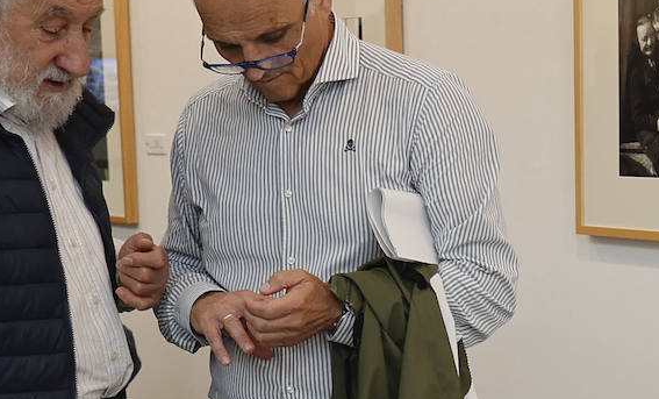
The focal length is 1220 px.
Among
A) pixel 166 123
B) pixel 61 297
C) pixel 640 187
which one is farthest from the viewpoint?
pixel 166 123

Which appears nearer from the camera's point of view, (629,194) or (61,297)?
(61,297)

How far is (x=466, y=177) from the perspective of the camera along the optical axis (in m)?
2.09

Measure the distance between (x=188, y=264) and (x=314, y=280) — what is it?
0.45 meters

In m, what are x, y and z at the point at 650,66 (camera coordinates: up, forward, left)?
(0.31, 3.03, -0.74)

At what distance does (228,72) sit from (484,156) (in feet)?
1.50

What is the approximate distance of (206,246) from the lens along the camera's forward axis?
2.30 metres

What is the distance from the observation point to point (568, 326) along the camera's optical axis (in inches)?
129

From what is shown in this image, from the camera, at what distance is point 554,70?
325 cm

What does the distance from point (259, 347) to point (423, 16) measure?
1.68 metres

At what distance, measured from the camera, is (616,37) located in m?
3.08

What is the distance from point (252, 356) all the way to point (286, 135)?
0.39 metres

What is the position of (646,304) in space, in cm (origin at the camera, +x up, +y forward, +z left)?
(-26, 311, -77)

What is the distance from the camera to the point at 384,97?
2124mm

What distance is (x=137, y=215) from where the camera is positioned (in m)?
4.77

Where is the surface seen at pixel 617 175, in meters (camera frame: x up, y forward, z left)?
(0.06, 3.11, -0.69)

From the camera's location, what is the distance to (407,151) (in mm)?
2103

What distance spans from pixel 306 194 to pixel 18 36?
57 centimetres

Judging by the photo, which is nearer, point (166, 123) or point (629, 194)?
point (629, 194)

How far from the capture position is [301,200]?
7.02 feet

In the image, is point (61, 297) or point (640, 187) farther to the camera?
point (640, 187)

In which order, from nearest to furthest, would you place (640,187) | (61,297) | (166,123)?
(61,297) → (640,187) → (166,123)

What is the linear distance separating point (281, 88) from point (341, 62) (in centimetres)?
11
